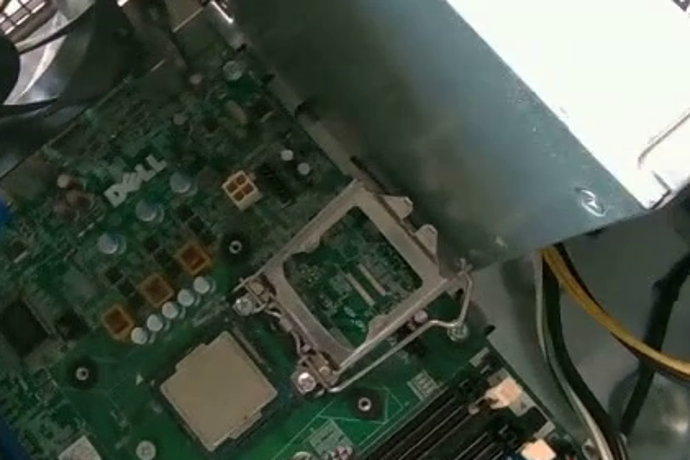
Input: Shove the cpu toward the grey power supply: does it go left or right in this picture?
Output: right
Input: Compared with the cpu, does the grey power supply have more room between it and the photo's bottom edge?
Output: yes
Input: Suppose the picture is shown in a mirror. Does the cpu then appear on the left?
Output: no
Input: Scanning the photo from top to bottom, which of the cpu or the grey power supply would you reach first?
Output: the grey power supply
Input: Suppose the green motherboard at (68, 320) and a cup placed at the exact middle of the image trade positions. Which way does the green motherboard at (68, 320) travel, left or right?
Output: right
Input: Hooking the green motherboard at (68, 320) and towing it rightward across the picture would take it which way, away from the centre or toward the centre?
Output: toward the centre
